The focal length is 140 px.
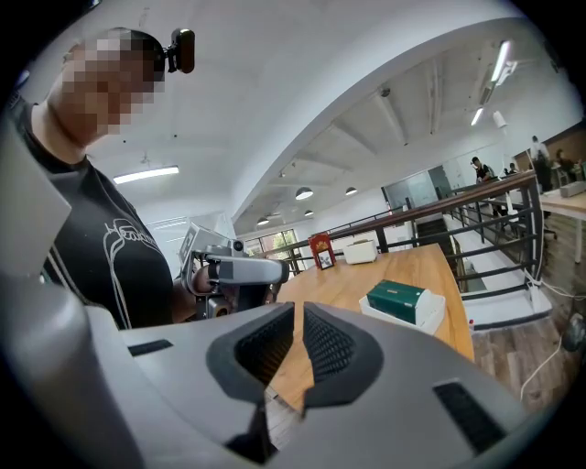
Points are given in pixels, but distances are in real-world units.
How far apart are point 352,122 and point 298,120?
11.470 feet

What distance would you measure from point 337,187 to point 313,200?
64.29 inches

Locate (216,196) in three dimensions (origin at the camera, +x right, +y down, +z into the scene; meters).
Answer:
(-2.404, -1.164, 3.892)

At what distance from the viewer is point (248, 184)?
289.2 cm

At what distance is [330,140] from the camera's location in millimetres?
4314

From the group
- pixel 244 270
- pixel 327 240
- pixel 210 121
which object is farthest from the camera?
pixel 210 121

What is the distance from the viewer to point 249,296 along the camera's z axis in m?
0.187

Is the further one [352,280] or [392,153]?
[392,153]

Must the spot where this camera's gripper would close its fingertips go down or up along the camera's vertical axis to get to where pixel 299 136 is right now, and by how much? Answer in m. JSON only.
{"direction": "up", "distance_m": 1.343}

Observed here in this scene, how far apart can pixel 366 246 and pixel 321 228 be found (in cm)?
771.1

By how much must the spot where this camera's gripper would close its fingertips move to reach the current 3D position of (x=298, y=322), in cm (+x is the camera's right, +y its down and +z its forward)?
(2.7, 32.8, 42.9)

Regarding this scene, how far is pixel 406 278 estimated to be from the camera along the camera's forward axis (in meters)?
0.510

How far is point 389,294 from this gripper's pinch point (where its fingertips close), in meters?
0.393

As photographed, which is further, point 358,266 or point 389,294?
point 358,266

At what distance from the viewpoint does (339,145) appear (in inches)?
184.27

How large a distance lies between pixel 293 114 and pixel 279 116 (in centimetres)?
35.3

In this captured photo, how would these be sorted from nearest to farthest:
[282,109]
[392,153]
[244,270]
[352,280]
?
[244,270] < [352,280] < [282,109] < [392,153]

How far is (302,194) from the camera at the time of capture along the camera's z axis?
436.5cm

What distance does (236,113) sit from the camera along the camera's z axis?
235.6 centimetres

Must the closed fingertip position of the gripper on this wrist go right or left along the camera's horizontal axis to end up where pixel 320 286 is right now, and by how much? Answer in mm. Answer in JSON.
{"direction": "right", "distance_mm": 177}

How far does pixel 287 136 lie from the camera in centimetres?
173.9

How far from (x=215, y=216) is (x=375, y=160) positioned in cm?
766.3

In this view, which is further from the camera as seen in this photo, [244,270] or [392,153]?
[392,153]

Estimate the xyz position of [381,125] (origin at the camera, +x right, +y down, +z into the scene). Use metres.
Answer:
(3.168, -3.943, 3.798)

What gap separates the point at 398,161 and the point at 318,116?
671.2 centimetres

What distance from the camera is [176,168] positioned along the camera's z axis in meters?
2.103

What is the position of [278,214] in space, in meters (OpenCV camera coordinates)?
(-0.872, -1.087, 7.724)
